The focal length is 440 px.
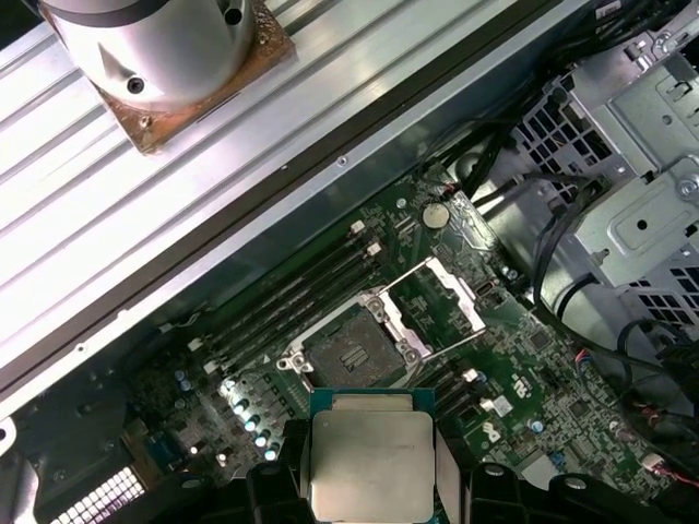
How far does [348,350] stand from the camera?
32.6 centimetres

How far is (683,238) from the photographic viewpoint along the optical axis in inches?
9.84

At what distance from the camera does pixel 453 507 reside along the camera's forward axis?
0.393 ft

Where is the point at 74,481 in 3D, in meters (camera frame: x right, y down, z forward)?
(-0.150, 0.119, 0.236)

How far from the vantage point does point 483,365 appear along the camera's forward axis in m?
0.327

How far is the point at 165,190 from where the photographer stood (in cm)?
36.1

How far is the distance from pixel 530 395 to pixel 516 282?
86 millimetres

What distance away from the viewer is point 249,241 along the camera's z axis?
18.9 centimetres

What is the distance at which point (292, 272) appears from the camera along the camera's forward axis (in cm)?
33.2

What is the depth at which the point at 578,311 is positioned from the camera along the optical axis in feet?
1.119

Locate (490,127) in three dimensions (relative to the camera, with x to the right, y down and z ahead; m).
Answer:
(0.118, -0.114, 0.353)

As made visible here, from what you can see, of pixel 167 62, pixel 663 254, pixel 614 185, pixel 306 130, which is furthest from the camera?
pixel 306 130

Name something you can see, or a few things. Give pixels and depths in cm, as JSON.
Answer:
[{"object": "cpu cover", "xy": [459, 293], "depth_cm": 28.2}]

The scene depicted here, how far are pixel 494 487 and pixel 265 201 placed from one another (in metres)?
0.136

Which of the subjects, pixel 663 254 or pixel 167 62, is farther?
pixel 167 62

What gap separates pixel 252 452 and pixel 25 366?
18.4cm

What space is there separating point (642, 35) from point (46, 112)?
44.6cm

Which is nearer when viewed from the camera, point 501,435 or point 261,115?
point 501,435
